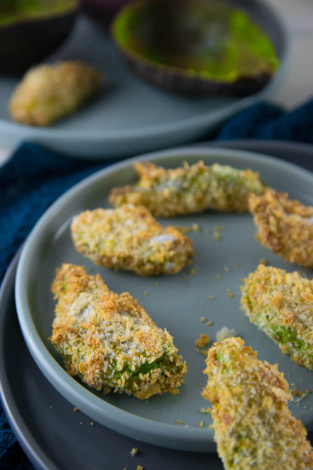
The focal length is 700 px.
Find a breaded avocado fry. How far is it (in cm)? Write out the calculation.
Pixel: (189, 188)
Opposite edges: (110, 194), (262, 185)
Size in pixels = √((262 - 110)² + (194 - 185)²) = 152 px
Actual size ≈ 8.2 cm
Depth = focal length × actual size / size in pixels = 700 × 8.2 / 152 = 37.8 cm
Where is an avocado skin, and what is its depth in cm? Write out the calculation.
Pixel: (194, 82)
Opposite edges: (129, 67), (259, 90)
Size in pixels = √((259 - 129)² + (90 - 67)²) = 132 px
Actual size ≈ 8.6 cm
Depth = focal length × actual size / size in pixels = 700 × 8.6 / 132 = 45.6 cm
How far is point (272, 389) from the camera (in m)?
0.284
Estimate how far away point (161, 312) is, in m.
0.337
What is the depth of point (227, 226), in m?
0.373
